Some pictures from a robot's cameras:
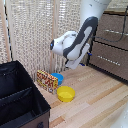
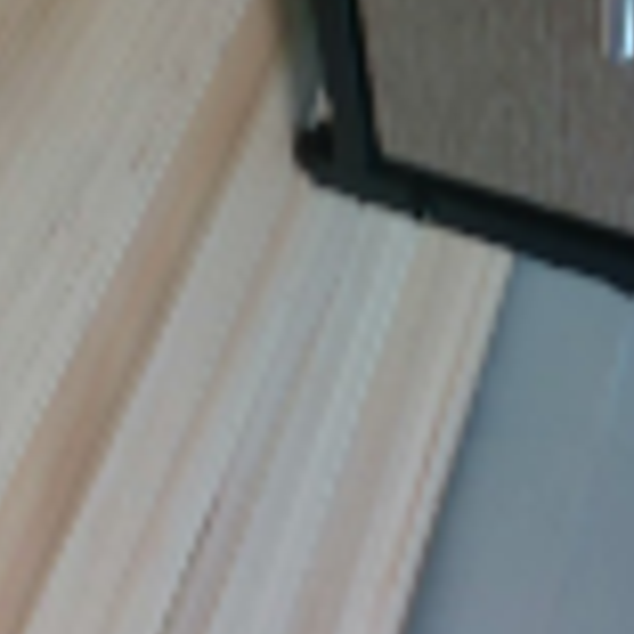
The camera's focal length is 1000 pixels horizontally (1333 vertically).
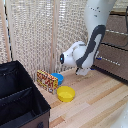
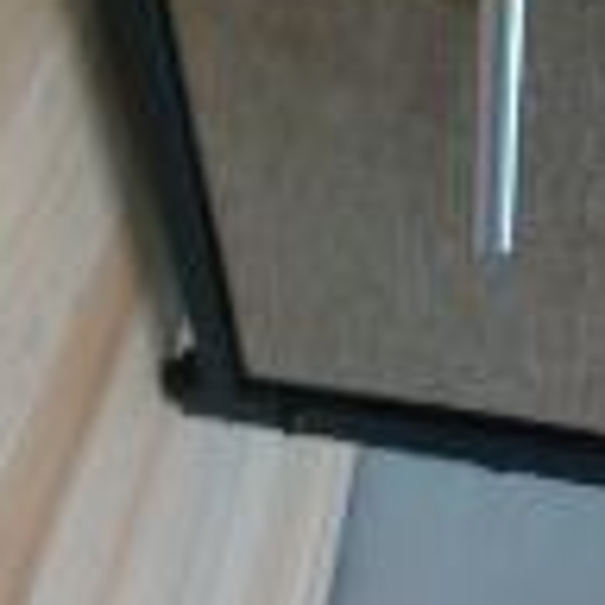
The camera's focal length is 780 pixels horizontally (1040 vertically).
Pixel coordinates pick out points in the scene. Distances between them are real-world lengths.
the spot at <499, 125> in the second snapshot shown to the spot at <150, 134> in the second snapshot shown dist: 13.0 centimetres
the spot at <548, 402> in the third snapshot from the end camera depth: 78.2 centimetres
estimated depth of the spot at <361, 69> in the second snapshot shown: 38.7 centimetres
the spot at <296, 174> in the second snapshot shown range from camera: 43.8 centimetres
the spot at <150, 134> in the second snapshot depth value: 33.5 centimetres
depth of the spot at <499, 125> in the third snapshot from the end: 37.4 centimetres
